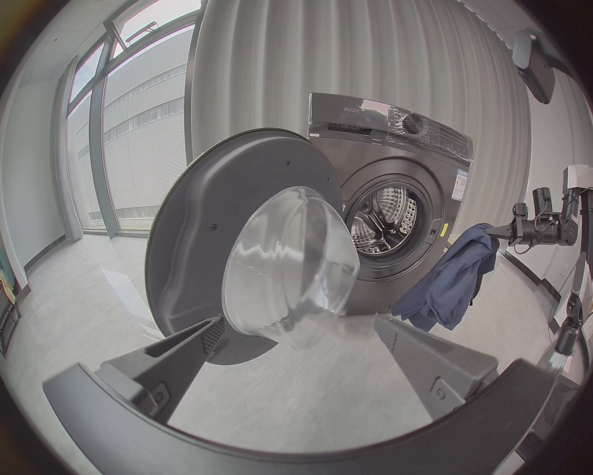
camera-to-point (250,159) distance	15.7cm
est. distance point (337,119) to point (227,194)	36.2cm
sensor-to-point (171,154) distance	93.1cm
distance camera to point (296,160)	21.4cm
